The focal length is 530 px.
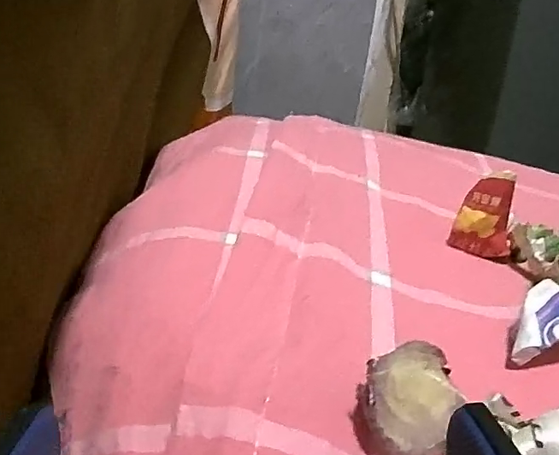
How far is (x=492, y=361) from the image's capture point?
19.7 centimetres

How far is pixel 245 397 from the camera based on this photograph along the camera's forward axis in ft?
0.494

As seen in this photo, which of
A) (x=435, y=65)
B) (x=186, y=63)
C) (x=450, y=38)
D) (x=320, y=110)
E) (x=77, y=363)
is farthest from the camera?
(x=435, y=65)

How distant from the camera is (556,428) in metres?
0.136

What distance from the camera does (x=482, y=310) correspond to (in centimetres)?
22.9

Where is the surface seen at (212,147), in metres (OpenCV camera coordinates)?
(-0.043, -0.052, 0.334)

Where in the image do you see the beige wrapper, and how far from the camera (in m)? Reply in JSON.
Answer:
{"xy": [408, 400], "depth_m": 0.153}

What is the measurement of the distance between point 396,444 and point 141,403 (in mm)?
83

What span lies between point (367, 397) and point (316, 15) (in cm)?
64.9

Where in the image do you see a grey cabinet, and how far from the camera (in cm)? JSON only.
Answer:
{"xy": [537, 50], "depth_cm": 104.7}

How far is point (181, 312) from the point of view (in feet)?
0.616

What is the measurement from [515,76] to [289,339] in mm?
1112

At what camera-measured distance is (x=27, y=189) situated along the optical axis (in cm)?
14.4

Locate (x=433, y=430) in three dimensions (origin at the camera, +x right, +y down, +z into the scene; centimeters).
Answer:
(4.9, 6.2, 15.0)

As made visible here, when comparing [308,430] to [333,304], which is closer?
[308,430]

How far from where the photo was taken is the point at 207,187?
0.269 metres

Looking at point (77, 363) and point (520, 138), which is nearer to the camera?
point (77, 363)

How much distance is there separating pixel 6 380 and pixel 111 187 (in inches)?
5.17

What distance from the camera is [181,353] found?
17.0 centimetres
